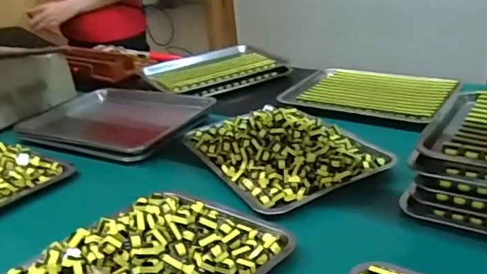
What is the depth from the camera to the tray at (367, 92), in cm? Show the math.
Edge pixels: (290, 86), (445, 103)
True size across the view ≈ 38.7 cm
Size in the image = sqrt((445 - 290)^2 + (103 - 86)^2) = 156 px
Focal length ≈ 460 px
Distance = focal length * true size / size in the image = 460 * 38.7 / 156 = 114.1 cm
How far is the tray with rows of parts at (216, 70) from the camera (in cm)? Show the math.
Edge pixels: (155, 88), (285, 59)
True size across the view ≈ 38.8 cm
Size in the image = sqrt((285 - 155)^2 + (88 - 59)^2) = 133 px
Distance = focal length * true size / size in the image = 460 * 38.8 / 133 = 134.2 cm
